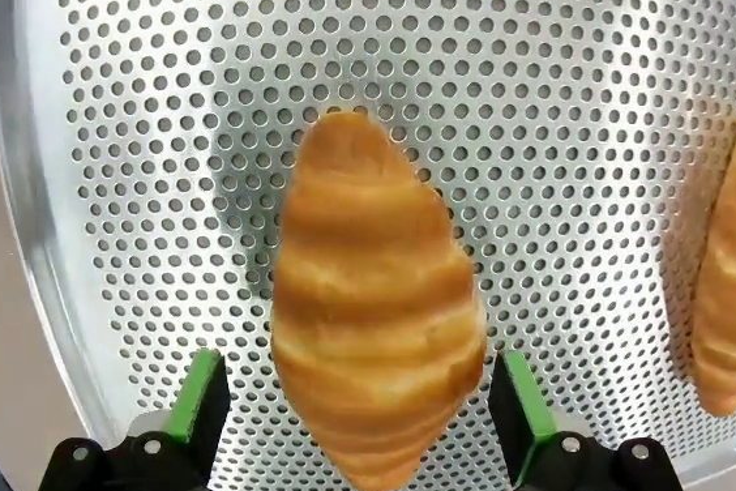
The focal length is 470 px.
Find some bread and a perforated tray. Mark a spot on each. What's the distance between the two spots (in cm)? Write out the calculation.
Bread: at (379, 329), depth ≈ 12.2 cm
Perforated tray: at (564, 60), depth ≈ 13.8 cm
Difference across the image ≈ 10.3 cm
Depth difference = 13.8 - 12.2 = 1.6 cm
Straight-line distance = √(difference across the image² + depth difference²) = √(10.3² + 1.6²) = 10.4 cm
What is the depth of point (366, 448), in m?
0.14
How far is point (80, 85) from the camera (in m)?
0.14
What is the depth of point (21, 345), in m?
0.18
